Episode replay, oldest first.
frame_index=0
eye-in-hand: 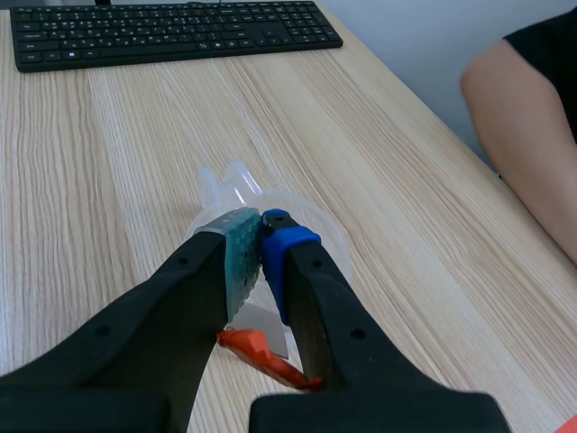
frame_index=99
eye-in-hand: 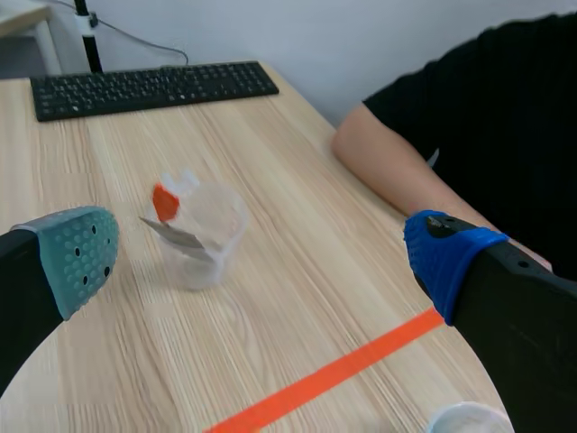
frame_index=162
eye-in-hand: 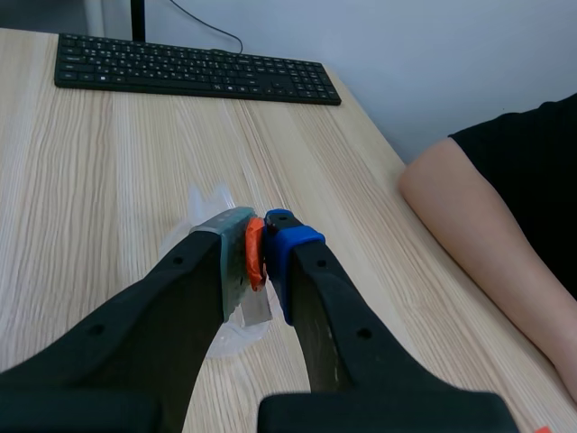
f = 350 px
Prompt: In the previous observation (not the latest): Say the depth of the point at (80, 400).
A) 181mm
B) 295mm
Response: B)

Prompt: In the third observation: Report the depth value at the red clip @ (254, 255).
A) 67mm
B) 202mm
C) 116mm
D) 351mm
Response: C)

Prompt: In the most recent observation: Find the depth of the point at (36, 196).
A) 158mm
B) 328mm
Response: B)

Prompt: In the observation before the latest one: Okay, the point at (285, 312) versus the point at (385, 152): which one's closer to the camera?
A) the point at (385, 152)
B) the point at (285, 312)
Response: B)

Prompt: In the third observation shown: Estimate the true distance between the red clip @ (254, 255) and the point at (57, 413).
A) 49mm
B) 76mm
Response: B)

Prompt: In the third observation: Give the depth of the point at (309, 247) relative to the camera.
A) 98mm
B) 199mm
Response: A)

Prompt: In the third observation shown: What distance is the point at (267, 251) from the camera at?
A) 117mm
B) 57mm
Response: A)

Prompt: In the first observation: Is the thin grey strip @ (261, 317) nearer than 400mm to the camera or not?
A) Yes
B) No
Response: A)

